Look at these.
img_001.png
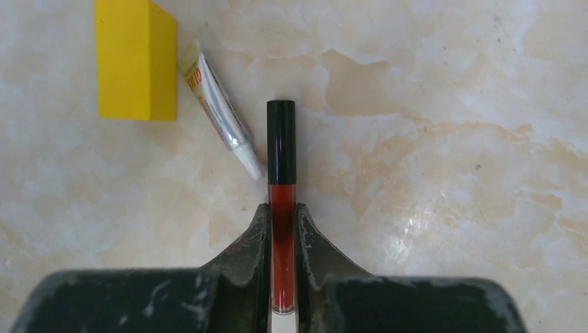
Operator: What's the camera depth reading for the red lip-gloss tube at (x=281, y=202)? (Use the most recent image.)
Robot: Estimated at 13.6cm.
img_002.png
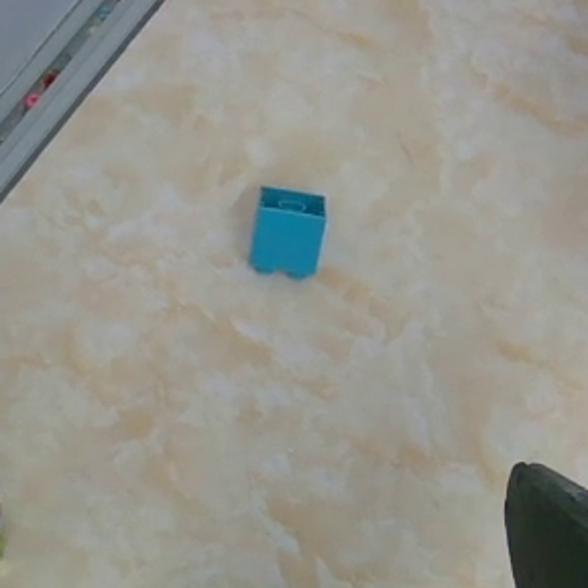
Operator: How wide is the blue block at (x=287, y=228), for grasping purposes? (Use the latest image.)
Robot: 3.3cm
